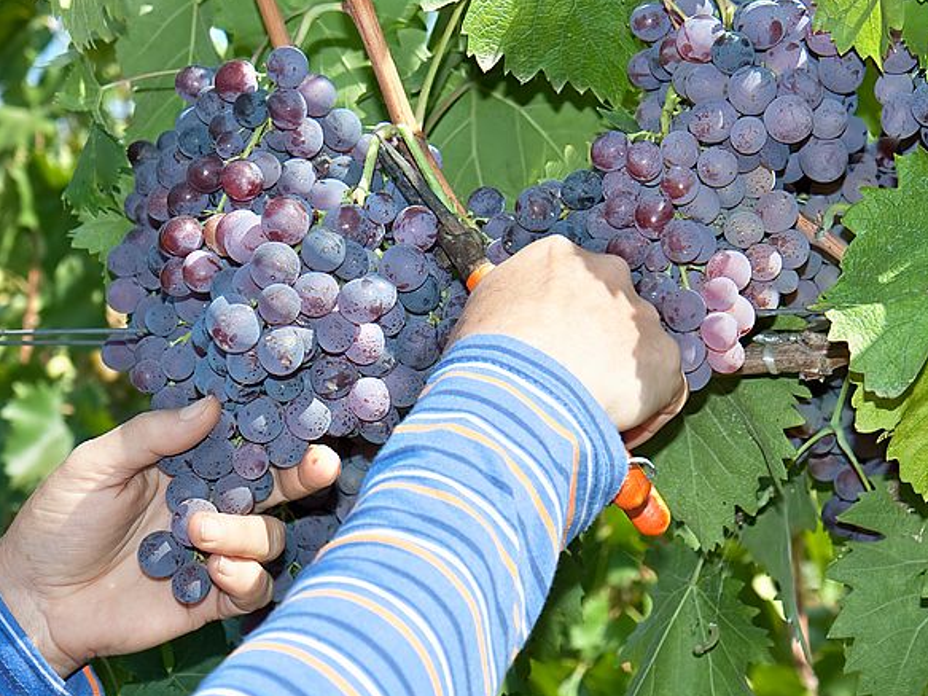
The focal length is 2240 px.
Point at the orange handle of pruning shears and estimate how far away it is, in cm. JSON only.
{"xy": [635, 480], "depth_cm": 100.3}
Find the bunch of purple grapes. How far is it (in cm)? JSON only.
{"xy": [271, 295], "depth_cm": 98.7}
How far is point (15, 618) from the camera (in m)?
1.127
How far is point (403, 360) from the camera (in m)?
1.020
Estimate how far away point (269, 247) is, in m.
0.996
